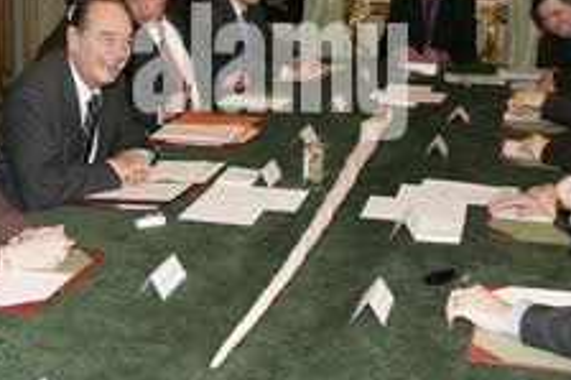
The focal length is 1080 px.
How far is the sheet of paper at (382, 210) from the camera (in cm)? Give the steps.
Edge pixels: (362, 206), (405, 210)
Actual span ≈ 11.4 cm
Apparent span = √((405 - 362)² + (210 - 206)²) = 43 px
Depth = focal length · actual span / apparent span = 1080 · 11.4 / 43 = 286.3 cm
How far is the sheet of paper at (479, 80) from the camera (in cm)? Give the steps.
Edge pixels: (444, 80), (507, 80)
Actual span ≈ 30.3 cm
Apparent span = 507 - 444 = 63 px
Depth = focal length · actual span / apparent span = 1080 · 30.3 / 63 = 519.4 cm
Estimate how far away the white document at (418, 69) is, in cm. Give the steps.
Edge pixels: (404, 68), (439, 70)
Actual span ≈ 18.0 cm
Apparent span = √((439 - 404)² + (70 - 68)²) = 35 px
Depth = focal length · actual span / apparent span = 1080 · 18.0 / 35 = 555.4 cm
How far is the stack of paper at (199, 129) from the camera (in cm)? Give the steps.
Edge pixels: (156, 131), (259, 131)
Actual span ≈ 36.0 cm
Apparent span = 259 - 156 = 103 px
Depth = focal length · actual span / apparent span = 1080 · 36.0 / 103 = 377.5 cm
